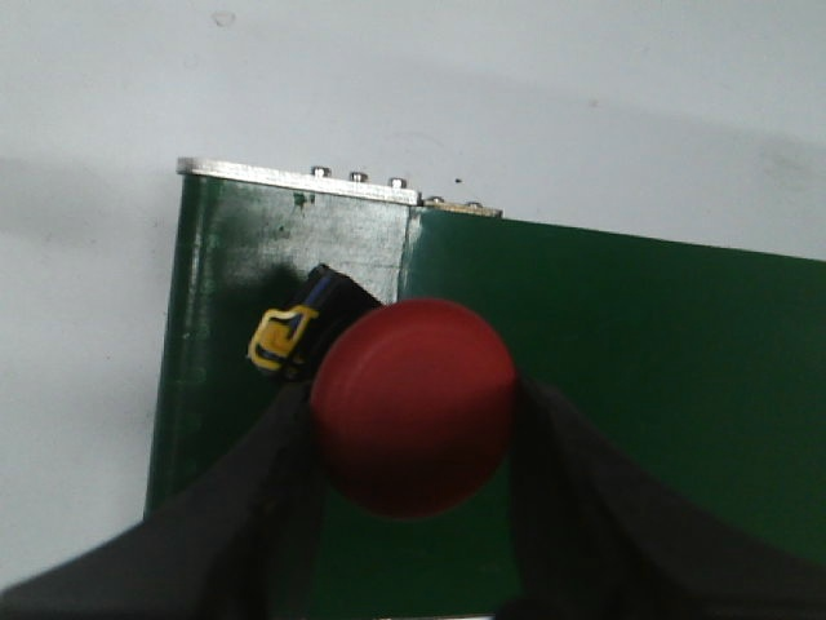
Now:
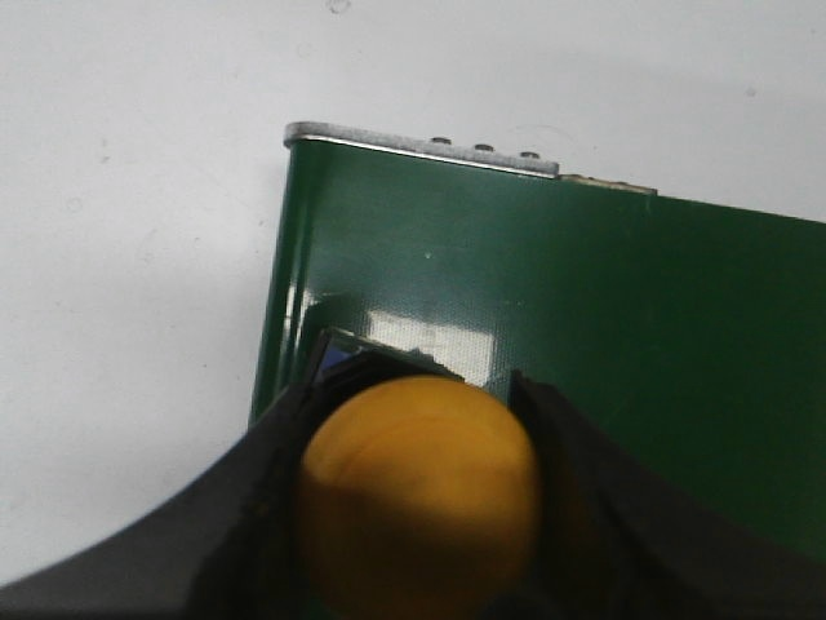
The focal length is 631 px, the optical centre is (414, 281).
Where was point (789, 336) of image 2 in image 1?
[600, 327]
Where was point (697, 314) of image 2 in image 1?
[530, 313]
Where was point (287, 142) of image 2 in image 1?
[179, 172]
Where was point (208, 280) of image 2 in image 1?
[107, 280]
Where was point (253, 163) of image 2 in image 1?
[146, 168]
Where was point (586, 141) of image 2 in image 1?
[454, 147]
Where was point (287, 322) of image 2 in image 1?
[187, 333]
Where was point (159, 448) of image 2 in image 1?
[68, 435]
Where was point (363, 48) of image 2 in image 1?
[249, 58]
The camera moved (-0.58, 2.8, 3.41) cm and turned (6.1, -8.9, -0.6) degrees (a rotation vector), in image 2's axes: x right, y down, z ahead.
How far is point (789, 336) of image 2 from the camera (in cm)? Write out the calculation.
In image 1: (600, 327)
Lens distortion: small
Without the rotation = (600, 327) rotated by (-6.1, 8.9, 0.6) degrees = (715, 403)
Parallax in x = 715 - 789 = -74 px
Pixels from centre = 715 - 414 = 301 px
Depth = (focal length * move right - pixels from centre * move ahead) / parallax = (631 * (-0.58) - 301 * 3.41) / (-74) = (-365.98 - 1026.41) / (-74) = -1392.39 / (-74) = 18.8 cm
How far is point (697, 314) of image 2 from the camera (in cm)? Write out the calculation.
In image 1: (530, 313)
Lens distortion: small
Without the rotation = (530, 313) rotated by (-6.1, 8.9, 0.6) degrees = (637, 386)
Parallax in y = 386 - 314 = 72 px
Pixels from centre = 386 - 281 = 105 px
Depth = (focal length * move down - pixels from centre * move ahead) / parallax = (631 * 2.8 - 105 * 3.41) / 72 = (1766.8 - 358.05) / 72 = 1408.75 / 72 = 19.6 cm
